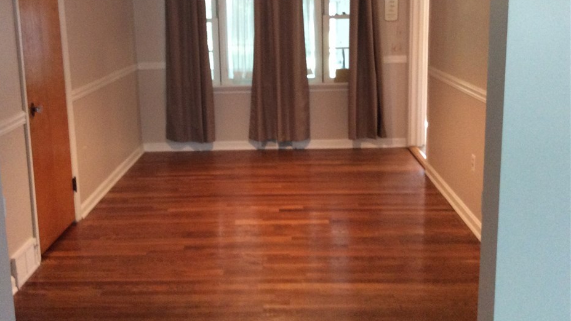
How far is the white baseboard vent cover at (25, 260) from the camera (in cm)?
336.6
